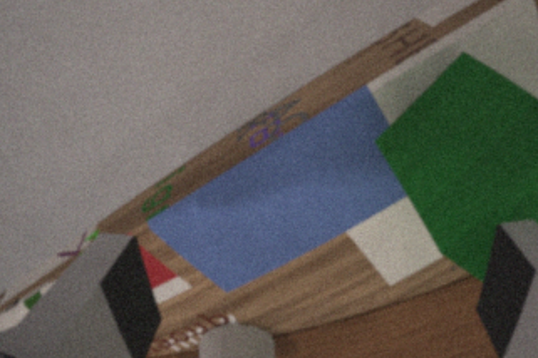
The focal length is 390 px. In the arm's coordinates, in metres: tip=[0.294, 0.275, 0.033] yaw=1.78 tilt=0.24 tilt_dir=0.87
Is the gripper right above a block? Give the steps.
Block: pixel (501, 173)
Where the gripper would land: (289, 156)
Error right in the picture: about 0.039 m
Error up in the picture: about 0.017 m (as if seen from straight overhead; perspective puts the point's pixel below the landing spot)
Picture right, in the arm's axes = (cos(yaw), sin(yaw)) = (cos(1.78), sin(1.78)) = (-0.208, 0.978)
Picture up, in the arm's axes = (-sin(yaw), cos(yaw)) = (-0.978, -0.208)
Move = error right * picture right + error up * picture up = 0.039 * (-0.208, 0.978) + 0.017 * (-0.978, -0.208) = (-0.025, 0.035) m
New position = tip + move = (0.294, 0.275) + (-0.025, 0.035) = (0.269, 0.310) m
Length of the move = sqrt((-0.025)^2 + 0.035^2) = 0.043 m
Lined up (within 0.02 m)? 0.043 >= 0.02, so no
